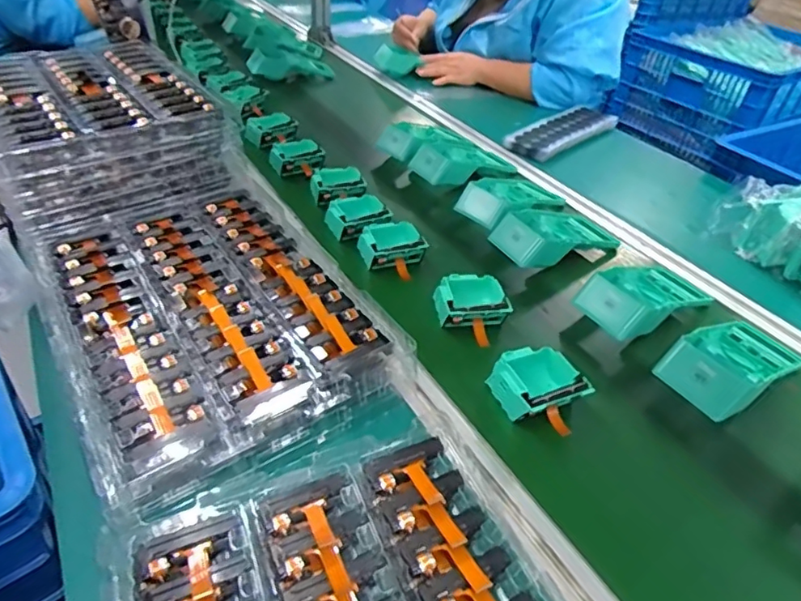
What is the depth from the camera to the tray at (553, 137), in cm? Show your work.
Opposite edges: (503, 145), (617, 117)
Physical size parallel to the image plane ≈ 23.1 cm
Size in pixels = √((617 - 503)² + (145 - 117)²) = 117 px
Focal length ≈ 540 px
Depth = focal length × physical size / size in pixels = 540 × 23.1 / 117 = 106.6 cm
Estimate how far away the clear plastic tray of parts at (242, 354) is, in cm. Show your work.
Opposite edges: (81, 424), (391, 322)
Physical size parallel to the image plane ≈ 33.5 cm
Size in pixels = √((391 - 81)² + (424 - 322)²) = 326 px
Depth = focal length × physical size / size in pixels = 540 × 33.5 / 326 = 55.5 cm
